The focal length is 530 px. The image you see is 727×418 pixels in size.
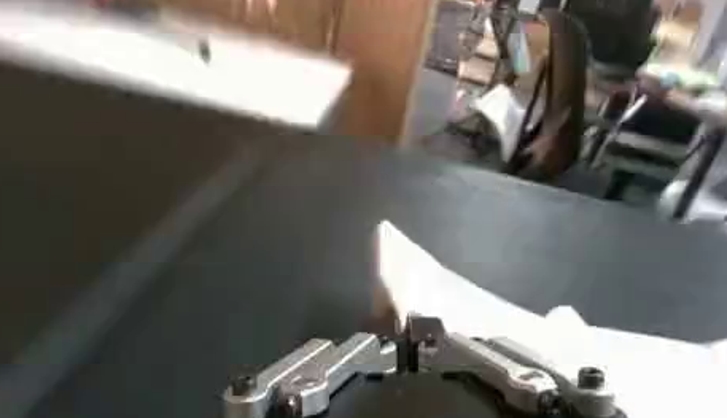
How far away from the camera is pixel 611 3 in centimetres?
223.5

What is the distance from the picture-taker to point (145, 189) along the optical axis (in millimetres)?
418

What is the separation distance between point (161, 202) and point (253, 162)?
0.396 ft

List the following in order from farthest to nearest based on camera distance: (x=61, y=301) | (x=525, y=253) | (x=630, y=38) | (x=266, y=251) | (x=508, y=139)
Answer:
(x=508, y=139)
(x=630, y=38)
(x=525, y=253)
(x=266, y=251)
(x=61, y=301)

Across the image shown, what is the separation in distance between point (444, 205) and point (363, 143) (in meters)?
0.158

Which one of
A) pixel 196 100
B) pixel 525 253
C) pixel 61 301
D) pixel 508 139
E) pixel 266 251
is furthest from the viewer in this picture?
pixel 508 139

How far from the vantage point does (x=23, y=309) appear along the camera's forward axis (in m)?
0.275

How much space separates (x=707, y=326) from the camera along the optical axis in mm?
402

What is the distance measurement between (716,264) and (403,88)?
0.693 meters

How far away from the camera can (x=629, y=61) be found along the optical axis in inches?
90.70

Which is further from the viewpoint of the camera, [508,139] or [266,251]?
[508,139]

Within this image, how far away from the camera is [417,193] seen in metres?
0.524

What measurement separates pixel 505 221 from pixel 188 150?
31.0 cm

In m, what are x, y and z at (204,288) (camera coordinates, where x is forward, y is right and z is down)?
(0.323, -0.097, 0.048)

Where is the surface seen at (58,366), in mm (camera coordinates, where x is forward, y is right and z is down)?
(248, -142, 73)

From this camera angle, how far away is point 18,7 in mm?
930

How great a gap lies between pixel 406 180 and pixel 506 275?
174mm

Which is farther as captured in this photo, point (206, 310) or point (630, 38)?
point (630, 38)

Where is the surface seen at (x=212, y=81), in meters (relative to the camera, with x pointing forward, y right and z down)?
(0.756, -0.217, -0.183)

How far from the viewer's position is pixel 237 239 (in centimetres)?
38.1

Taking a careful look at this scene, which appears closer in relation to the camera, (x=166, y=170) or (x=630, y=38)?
(x=166, y=170)

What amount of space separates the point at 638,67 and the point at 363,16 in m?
1.722

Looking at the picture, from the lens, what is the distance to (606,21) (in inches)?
89.07
